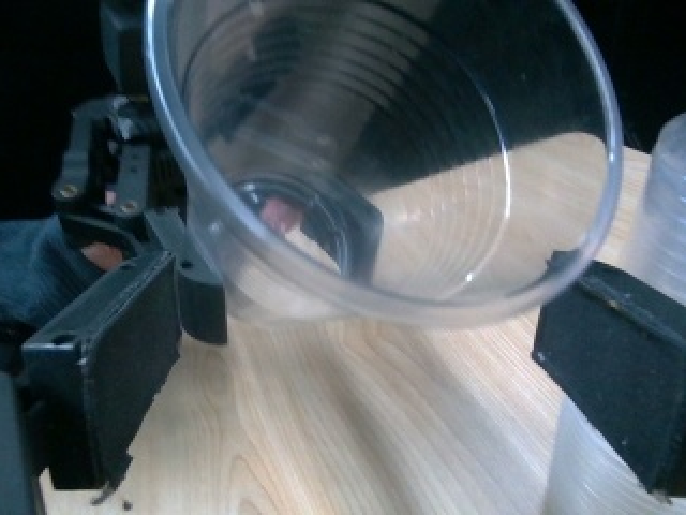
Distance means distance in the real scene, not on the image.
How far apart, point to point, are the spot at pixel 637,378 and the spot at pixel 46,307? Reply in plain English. Straight line: 269 mm.
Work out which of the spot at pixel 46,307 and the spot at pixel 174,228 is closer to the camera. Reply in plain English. That would be the spot at pixel 174,228.
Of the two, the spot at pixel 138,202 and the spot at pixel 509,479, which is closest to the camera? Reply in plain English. Looks like the spot at pixel 138,202.
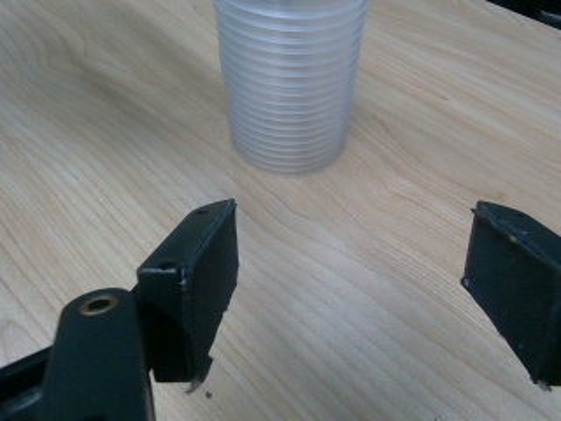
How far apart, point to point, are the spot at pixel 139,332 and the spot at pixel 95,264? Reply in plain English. Straight line: 137 mm.
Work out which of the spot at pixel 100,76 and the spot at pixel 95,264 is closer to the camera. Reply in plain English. That would be the spot at pixel 95,264.
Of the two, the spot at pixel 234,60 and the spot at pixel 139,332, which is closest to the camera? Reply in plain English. Looks like the spot at pixel 139,332.
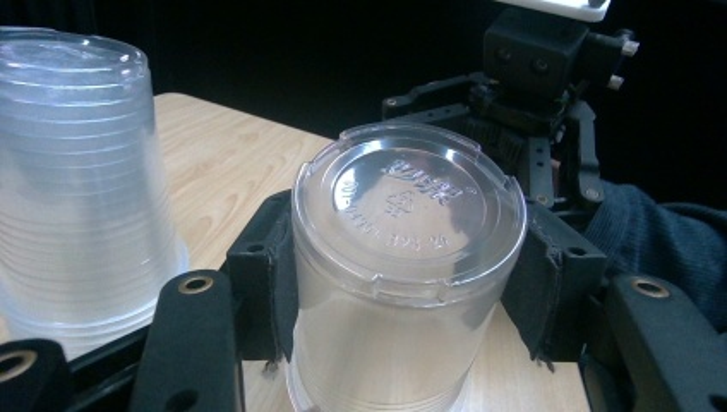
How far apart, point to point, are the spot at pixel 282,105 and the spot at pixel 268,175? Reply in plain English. Straight line: 743 mm.
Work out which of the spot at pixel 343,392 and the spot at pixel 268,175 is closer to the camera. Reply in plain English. That would be the spot at pixel 343,392.
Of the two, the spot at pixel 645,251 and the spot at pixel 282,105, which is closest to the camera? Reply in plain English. Looks like the spot at pixel 645,251.
